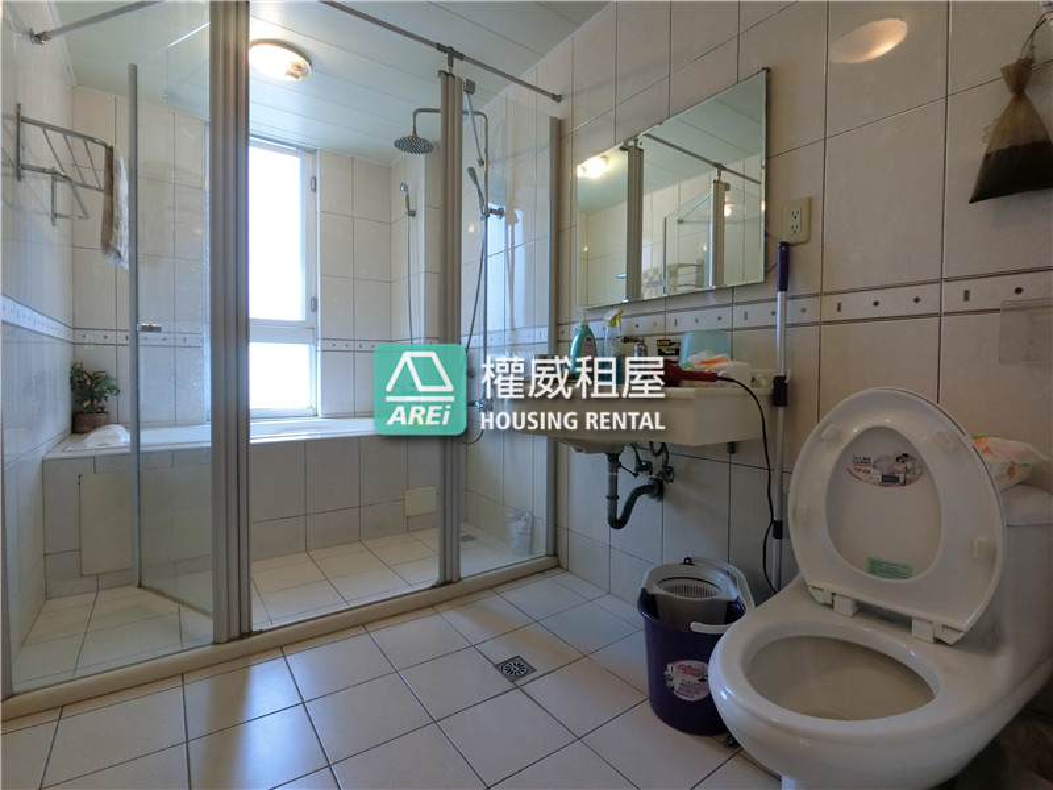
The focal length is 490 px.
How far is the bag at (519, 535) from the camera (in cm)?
235.7
